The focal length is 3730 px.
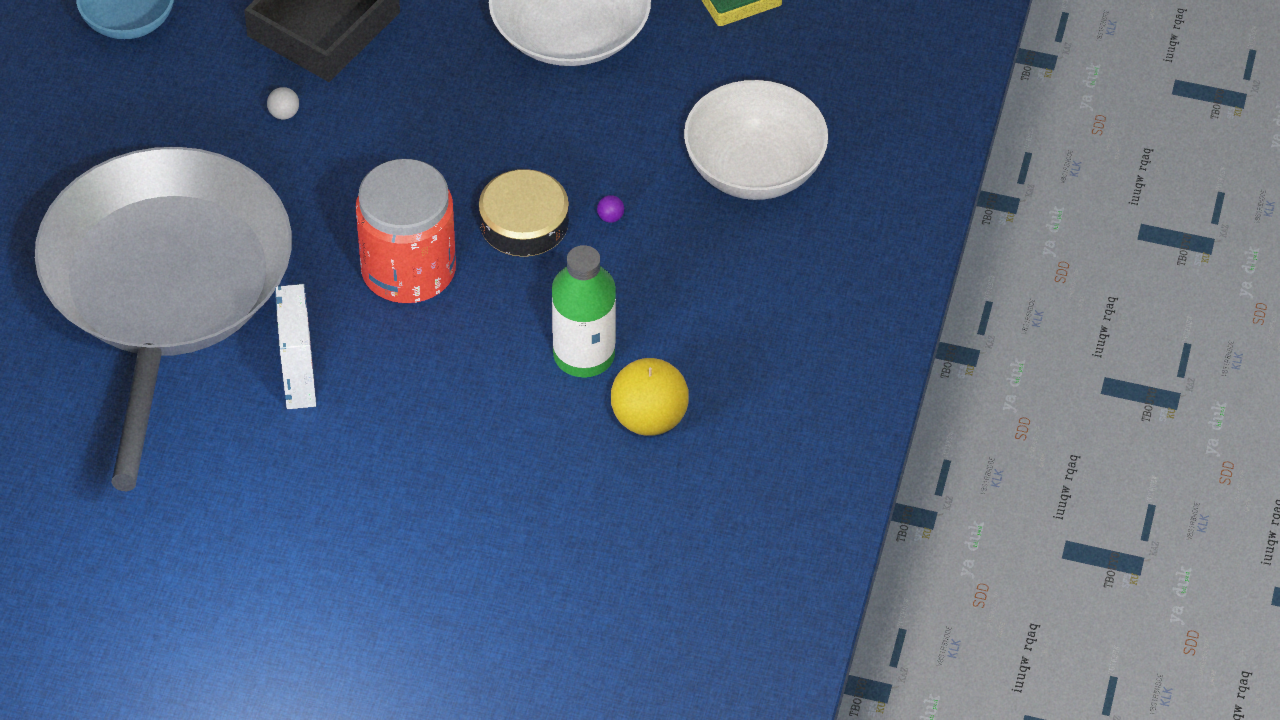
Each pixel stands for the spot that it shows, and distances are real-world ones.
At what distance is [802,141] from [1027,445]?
89.3 cm

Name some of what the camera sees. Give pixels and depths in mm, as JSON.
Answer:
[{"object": "jar", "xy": [406, 231], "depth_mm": 3422}, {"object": "ball", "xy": [283, 103], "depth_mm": 3619}]

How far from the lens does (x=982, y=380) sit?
444.7cm

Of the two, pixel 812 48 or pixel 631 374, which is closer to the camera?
pixel 631 374

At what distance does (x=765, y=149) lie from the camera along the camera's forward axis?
3620mm

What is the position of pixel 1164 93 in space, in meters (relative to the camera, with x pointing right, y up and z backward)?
(0.664, 0.337, -4.720)

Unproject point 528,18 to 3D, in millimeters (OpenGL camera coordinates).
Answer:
(-111, 340, -3718)

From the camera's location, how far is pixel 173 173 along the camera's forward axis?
140.56 inches

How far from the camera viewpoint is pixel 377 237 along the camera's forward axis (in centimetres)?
343.4

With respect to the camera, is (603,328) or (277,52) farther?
(277,52)

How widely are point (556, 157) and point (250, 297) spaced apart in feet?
1.101

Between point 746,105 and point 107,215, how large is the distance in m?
0.625

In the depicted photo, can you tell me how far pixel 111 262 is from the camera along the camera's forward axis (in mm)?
3530

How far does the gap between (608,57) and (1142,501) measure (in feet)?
3.310

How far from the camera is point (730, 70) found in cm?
368.6

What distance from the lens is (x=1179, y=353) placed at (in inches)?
176.13

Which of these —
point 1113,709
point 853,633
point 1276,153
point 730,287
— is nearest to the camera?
point 853,633

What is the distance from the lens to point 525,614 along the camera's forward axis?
3.302 metres
